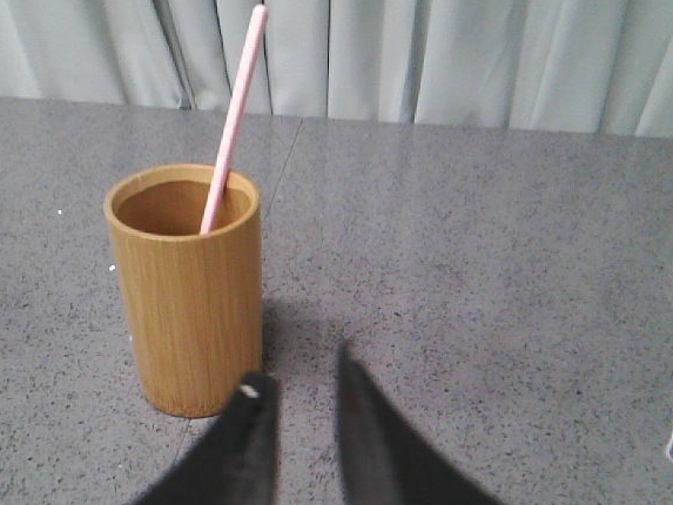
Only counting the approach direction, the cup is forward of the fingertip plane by seventeen centimetres.
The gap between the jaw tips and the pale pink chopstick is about twenty-five centimetres.
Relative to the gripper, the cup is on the left.
